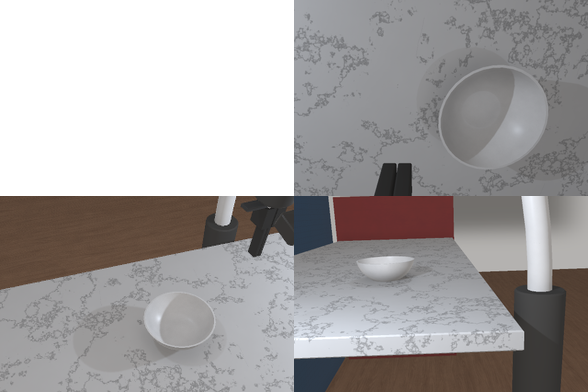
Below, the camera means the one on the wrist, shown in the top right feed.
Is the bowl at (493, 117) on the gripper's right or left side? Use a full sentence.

In the photo, the bowl at (493, 117) is found to the right of the gripper.

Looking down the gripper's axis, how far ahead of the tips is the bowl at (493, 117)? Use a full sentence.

The approach depth from the fingertips to the bowl at (493, 117) is about 199 millimetres.

